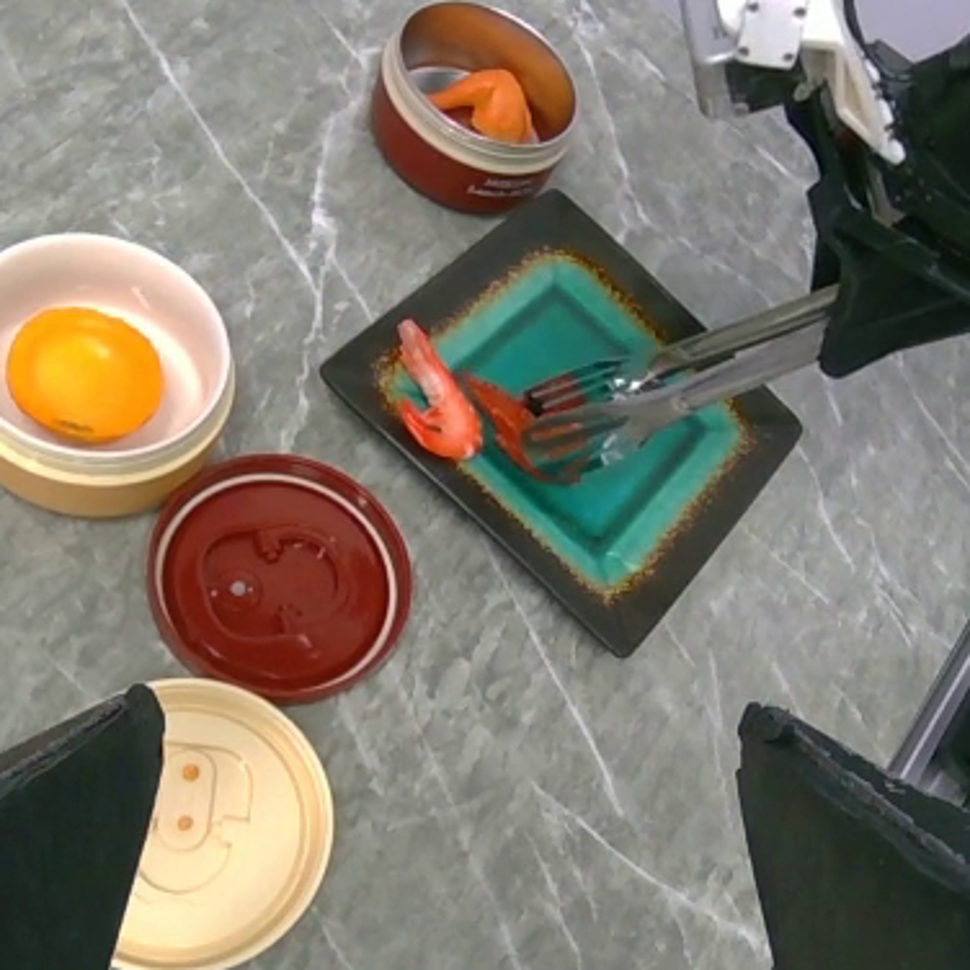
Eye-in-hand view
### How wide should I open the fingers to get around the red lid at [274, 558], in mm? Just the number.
117

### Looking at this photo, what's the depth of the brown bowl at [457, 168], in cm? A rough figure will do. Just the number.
56

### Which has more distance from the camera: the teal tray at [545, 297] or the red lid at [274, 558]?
teal tray

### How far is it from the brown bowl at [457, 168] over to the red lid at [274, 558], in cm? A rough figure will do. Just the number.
25

